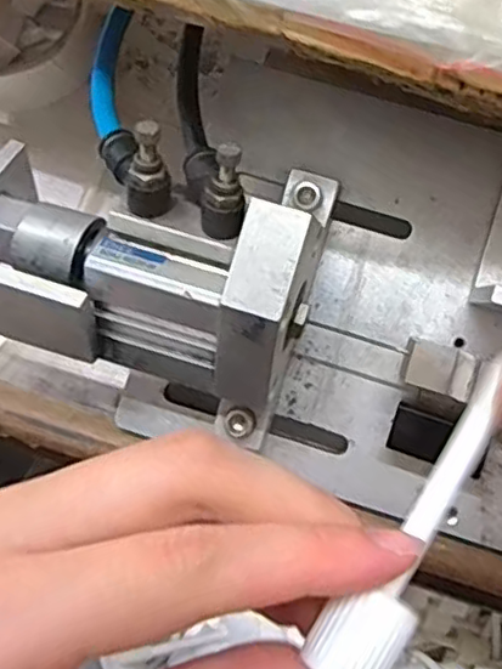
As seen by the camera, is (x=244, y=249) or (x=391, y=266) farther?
(x=391, y=266)

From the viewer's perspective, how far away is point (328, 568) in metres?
0.145

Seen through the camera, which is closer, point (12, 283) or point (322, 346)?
point (12, 283)

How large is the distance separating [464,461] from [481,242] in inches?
5.47

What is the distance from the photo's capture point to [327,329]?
291 mm

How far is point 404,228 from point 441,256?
0.062 ft

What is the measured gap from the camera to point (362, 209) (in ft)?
0.940

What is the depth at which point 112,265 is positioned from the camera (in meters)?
0.239

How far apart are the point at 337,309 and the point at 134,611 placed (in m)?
0.173

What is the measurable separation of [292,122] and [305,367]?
101mm

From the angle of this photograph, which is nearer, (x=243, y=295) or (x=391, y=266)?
(x=243, y=295)

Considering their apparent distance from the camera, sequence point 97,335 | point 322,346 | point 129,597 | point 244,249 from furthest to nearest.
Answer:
point 322,346 > point 97,335 > point 244,249 > point 129,597

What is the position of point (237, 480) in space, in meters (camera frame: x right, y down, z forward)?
(-0.002, 0.029, 0.152)

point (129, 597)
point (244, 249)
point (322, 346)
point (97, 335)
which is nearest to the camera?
point (129, 597)

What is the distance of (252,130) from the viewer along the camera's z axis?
0.294 metres

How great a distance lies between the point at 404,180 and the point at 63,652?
0.691ft

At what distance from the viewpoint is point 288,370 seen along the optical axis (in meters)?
0.295

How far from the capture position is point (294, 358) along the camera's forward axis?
29.5cm

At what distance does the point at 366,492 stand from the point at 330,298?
79mm

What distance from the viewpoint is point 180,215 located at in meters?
0.246

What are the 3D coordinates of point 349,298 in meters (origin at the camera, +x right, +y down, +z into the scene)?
(0.040, -0.015, 0.289)

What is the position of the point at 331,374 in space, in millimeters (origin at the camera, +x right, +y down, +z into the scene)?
(33, 16, 292)

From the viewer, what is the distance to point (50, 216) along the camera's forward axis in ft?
0.868
